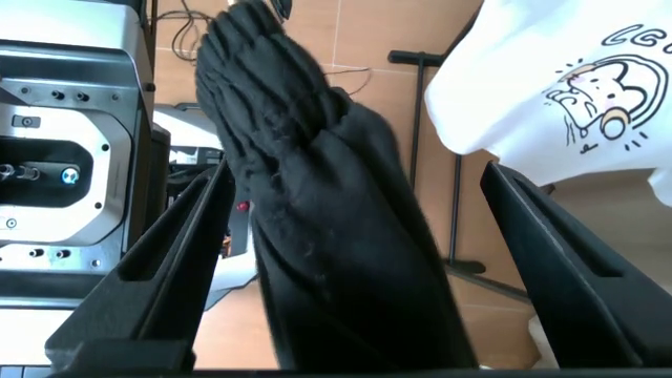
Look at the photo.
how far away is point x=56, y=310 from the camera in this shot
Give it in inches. 13.6 inches
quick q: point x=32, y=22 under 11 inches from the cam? No
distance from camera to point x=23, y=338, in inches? 13.1 inches
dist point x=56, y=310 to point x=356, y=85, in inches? 43.4 inches
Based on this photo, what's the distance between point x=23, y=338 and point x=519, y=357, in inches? 53.4 inches
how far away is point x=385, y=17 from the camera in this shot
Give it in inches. 50.5 inches
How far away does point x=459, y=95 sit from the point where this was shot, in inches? 28.9 inches
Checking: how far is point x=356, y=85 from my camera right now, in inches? 49.4 inches
